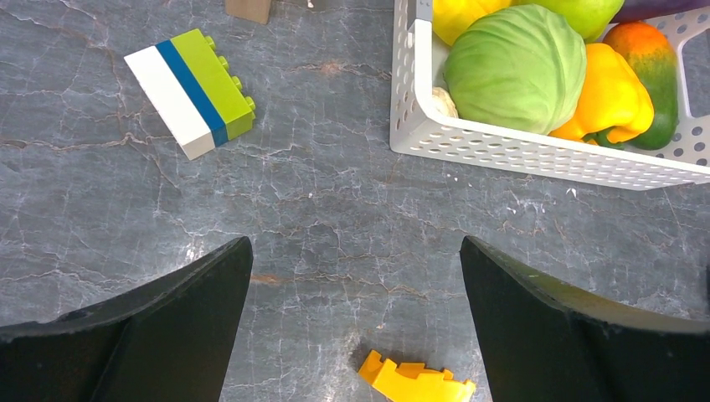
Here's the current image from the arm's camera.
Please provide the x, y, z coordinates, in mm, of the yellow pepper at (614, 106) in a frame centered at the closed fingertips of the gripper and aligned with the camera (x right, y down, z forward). (191, -89, 117)
